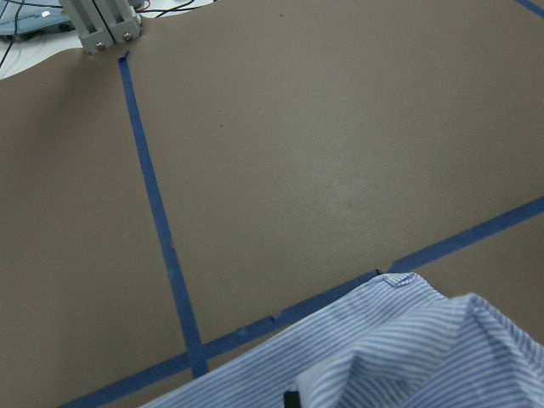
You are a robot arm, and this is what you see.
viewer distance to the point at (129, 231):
0.305 meters.
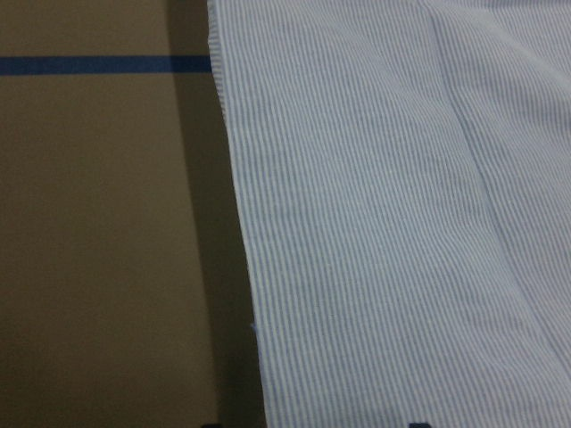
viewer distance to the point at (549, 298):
0.191 meters.
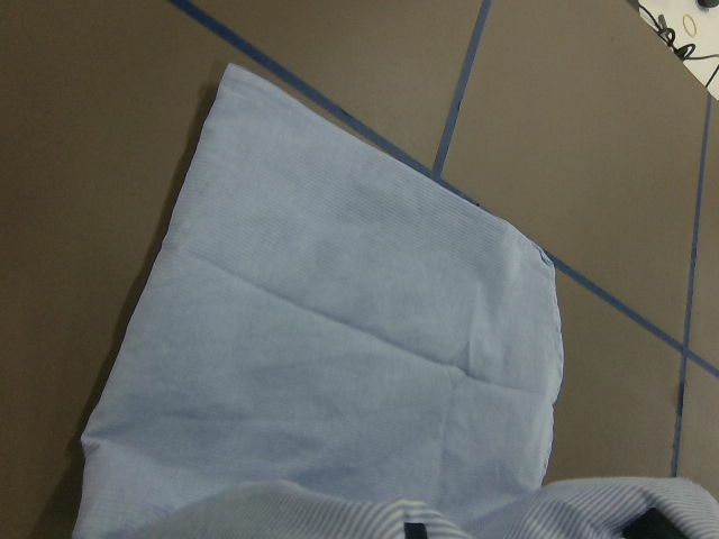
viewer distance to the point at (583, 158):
0.569 meters.
